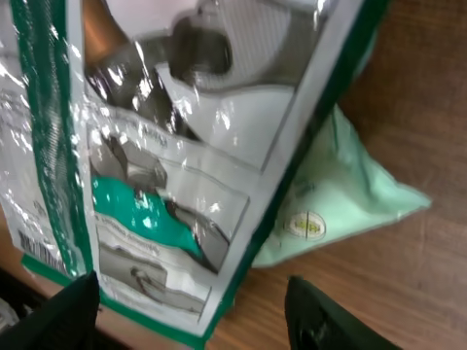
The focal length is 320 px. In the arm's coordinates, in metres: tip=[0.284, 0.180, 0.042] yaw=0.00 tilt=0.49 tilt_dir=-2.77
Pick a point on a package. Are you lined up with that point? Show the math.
Package: pixel (166, 195)
Going straight down, the gripper lands at: (207, 262)
Offset right in the picture ≈ -0.013 m
Offset up in the picture ≈ 0.023 m
Picture right, in the arm's axes = (cos(yaw), sin(yaw)) = (cos(0.00), sin(0.00)) = (1.000, 0.000)
Picture up, in the arm's axes = (-sin(yaw), cos(yaw)) = (0.000, 1.000)
Move = offset right × picture right + offset up × picture up = -0.013 × (1.000, 0.000) + 0.023 × (0.000, 1.000) = (-0.013, 0.023) m
Goal = tip + move = (0.284, 0.180) + (-0.013, 0.023) = (0.271, 0.203) m
Length of the move = √((-0.013)² + 0.023²) = 0.026 m
Lined up (within 0.02 m)? 0.026 ≥ 0.02, so no
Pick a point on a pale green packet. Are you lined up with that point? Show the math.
Pale green packet: pixel (341, 205)
Going straight down, the gripper lands at: (207, 262)
Offset right in the picture ≈ 0.034 m
Offset up in the picture ≈ 0.026 m
Picture right, in the arm's axes = (cos(yaw), sin(yaw)) = (cos(0.00), sin(0.00)) = (1.000, 0.000)
Picture up, in the arm's axes = (-sin(yaw), cos(yaw)) = (0.000, 1.000)
Move = offset right × picture right + offset up × picture up = 0.034 × (1.000, 0.000) + 0.026 × (0.000, 1.000) = (0.034, 0.026) m
Goal = tip + move = (0.284, 0.180) + (0.034, 0.026) = (0.318, 0.206) m
Length of the move = √(0.034² + 0.026²) = 0.043 m
Lined up (within 0.02 m)? 0.043 ≥ 0.02, so no
